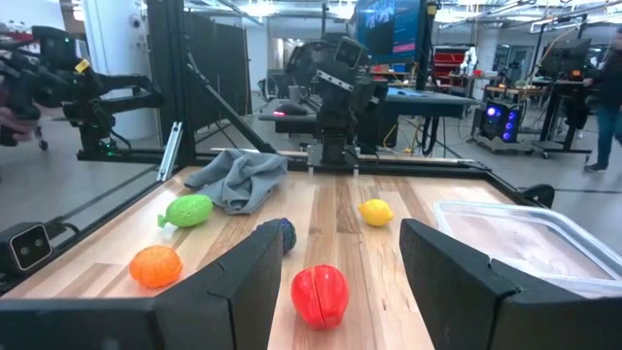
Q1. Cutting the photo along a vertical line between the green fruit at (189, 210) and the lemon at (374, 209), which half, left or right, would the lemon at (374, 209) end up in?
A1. right

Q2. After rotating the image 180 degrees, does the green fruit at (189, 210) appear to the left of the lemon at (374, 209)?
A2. no

